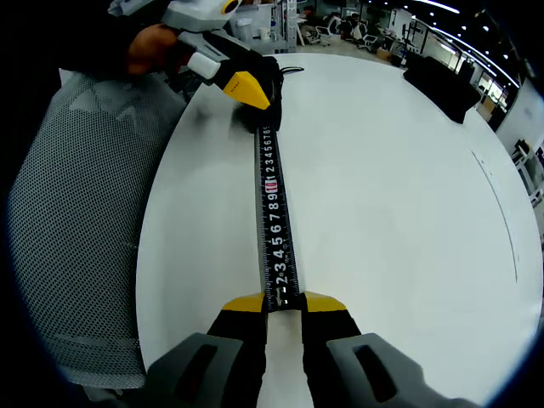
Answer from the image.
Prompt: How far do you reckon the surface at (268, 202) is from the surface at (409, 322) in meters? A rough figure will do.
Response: 0.17

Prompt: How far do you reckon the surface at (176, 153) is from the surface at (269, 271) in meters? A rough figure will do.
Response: 0.19

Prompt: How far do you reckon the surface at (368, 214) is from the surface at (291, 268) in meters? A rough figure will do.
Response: 0.09

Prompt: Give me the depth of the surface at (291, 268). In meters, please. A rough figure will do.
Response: 0.12

